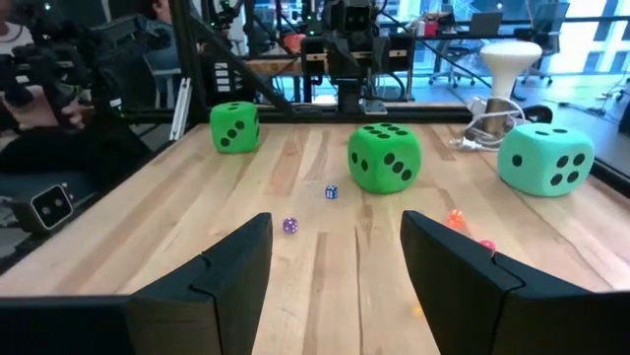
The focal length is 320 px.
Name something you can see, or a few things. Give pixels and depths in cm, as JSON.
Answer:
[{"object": "teal die", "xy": [546, 159], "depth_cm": 40.3}]

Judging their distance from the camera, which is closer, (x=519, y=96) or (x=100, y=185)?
(x=100, y=185)

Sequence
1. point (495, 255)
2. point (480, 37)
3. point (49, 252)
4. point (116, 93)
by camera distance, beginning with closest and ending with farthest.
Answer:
point (495, 255)
point (49, 252)
point (116, 93)
point (480, 37)

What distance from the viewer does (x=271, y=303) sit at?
0.29 meters

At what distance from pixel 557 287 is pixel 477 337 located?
20 millimetres

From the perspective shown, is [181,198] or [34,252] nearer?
[34,252]

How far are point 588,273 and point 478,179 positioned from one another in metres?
0.19

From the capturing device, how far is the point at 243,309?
0.245 ft

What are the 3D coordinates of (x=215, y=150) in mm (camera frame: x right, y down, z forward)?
(-190, -48, 618)

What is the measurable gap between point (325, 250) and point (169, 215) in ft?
0.70

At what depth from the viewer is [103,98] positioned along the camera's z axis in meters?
0.80

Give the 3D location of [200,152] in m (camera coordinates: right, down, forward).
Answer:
(-0.217, -0.044, 0.615)

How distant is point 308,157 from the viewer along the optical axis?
1.887 feet

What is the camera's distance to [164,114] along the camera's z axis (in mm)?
793

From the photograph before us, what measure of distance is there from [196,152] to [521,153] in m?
0.54

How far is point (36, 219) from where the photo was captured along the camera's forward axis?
1.197 ft

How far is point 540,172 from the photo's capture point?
1.353 ft

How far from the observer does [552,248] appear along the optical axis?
339 mm
